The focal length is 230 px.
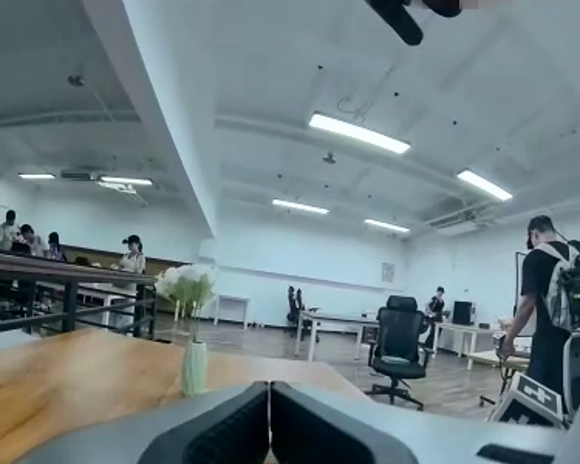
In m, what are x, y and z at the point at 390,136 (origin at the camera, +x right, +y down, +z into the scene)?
(1.206, -1.168, 2.709)

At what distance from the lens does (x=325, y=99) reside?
3.260m

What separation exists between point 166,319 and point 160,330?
3.479 feet

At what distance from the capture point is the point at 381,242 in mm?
6947

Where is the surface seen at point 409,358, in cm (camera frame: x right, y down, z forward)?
(138.2, 137.5, 226.0)

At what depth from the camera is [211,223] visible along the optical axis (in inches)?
196.65

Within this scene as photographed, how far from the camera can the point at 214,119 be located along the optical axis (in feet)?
11.608

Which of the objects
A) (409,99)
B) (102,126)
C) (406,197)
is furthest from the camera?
(406,197)

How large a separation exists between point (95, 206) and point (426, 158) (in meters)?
8.143

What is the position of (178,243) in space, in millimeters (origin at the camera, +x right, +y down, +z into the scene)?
(-2994, 251, 5896)

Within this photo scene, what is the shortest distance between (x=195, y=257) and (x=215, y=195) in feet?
6.122

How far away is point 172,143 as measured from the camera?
1917 mm

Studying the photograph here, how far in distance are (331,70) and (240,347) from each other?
460.1cm

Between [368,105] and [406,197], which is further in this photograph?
[406,197]

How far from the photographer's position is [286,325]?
6.062 m

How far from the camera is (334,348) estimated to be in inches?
179.59

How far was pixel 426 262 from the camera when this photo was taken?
6.452 meters

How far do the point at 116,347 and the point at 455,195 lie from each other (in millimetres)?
5906

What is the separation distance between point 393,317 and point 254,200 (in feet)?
15.677

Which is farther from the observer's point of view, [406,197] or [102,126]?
[406,197]

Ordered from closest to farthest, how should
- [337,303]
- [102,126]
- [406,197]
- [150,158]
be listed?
[102,126] → [150,158] → [406,197] → [337,303]

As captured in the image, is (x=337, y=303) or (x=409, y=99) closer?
(x=409, y=99)

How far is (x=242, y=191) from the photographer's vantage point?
591.2 cm
